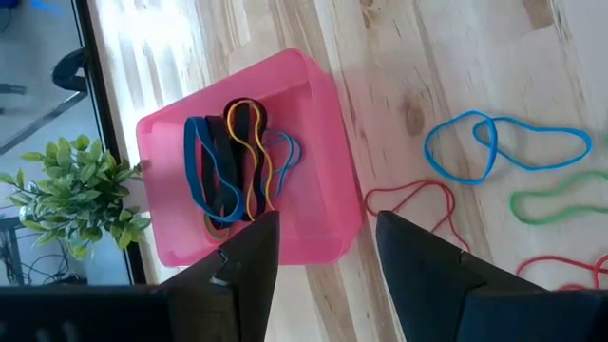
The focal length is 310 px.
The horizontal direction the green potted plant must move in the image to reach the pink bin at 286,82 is right.
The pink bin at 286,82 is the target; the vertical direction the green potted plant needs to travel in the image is up.
